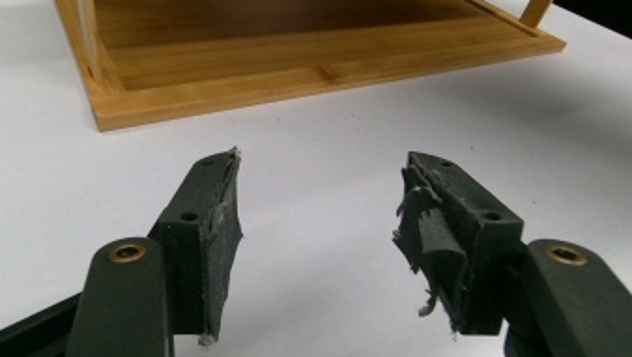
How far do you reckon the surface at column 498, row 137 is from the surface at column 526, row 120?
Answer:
4.7 cm or so.
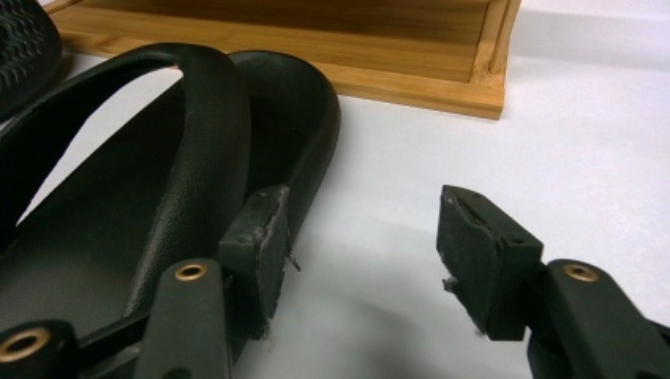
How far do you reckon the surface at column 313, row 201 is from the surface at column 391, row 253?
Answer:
4.5 cm or so.
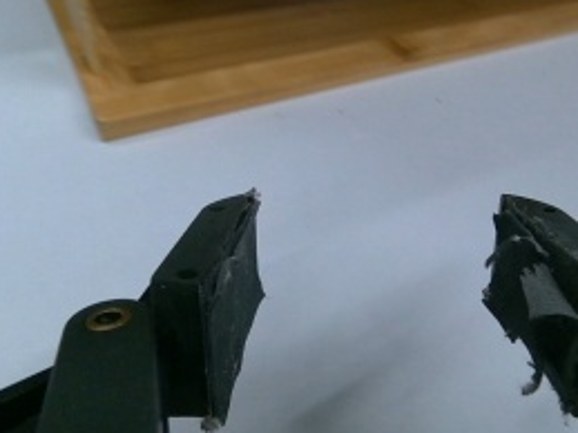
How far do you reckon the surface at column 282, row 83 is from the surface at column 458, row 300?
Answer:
12.5 cm or so.
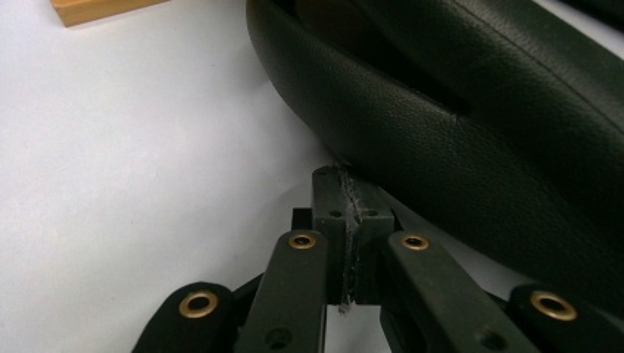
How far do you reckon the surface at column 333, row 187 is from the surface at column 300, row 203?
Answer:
3.5 cm or so.
